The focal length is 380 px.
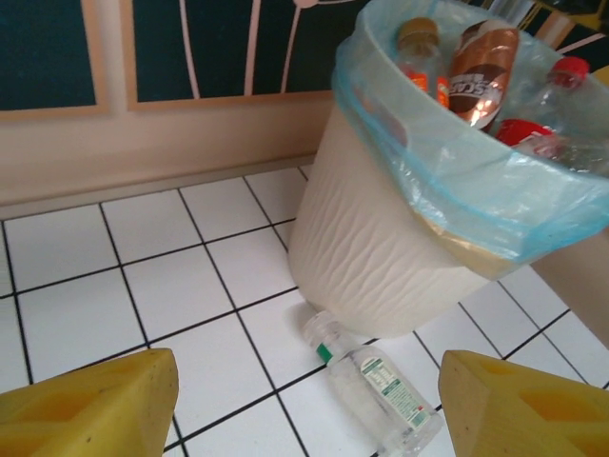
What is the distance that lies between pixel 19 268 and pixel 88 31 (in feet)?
0.82

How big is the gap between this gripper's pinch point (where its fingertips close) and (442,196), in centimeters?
19.1

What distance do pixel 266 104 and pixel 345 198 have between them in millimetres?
271

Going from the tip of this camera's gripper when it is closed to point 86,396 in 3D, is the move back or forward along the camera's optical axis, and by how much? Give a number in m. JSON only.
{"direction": "back", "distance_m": 0.024}

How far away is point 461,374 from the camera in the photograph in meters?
0.08

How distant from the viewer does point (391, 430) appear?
36.9cm

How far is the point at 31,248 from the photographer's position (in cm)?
41.1

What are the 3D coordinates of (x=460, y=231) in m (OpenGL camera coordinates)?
(0.107, -0.001, -0.254)

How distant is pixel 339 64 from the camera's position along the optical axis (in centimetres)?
31.0

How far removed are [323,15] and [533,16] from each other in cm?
37.9

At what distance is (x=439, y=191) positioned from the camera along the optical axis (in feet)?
0.82

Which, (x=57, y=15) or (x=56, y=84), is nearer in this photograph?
(x=57, y=15)

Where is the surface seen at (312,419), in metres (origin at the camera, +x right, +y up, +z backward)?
(0.010, -0.194, -0.384)

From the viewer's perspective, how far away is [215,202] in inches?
20.69

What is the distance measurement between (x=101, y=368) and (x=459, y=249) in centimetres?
23.8

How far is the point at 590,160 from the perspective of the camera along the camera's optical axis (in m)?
0.28

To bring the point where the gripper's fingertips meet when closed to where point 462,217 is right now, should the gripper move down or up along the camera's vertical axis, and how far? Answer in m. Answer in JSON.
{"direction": "up", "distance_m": 0.043}

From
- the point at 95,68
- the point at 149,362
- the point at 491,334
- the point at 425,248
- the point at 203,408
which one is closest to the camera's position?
the point at 149,362

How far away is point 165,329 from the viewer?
0.40 m

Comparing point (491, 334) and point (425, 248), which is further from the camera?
point (491, 334)

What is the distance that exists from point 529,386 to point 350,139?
0.837ft

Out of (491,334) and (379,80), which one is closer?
(379,80)

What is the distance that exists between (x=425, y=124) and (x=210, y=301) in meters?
0.31

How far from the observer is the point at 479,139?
22.6 centimetres

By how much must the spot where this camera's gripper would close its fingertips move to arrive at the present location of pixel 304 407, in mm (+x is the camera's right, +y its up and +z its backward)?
(1, -149, -296)

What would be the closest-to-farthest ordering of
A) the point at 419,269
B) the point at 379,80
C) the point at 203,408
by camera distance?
the point at 379,80, the point at 419,269, the point at 203,408

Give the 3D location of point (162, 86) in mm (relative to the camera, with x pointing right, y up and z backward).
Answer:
(-165, 169, -438)
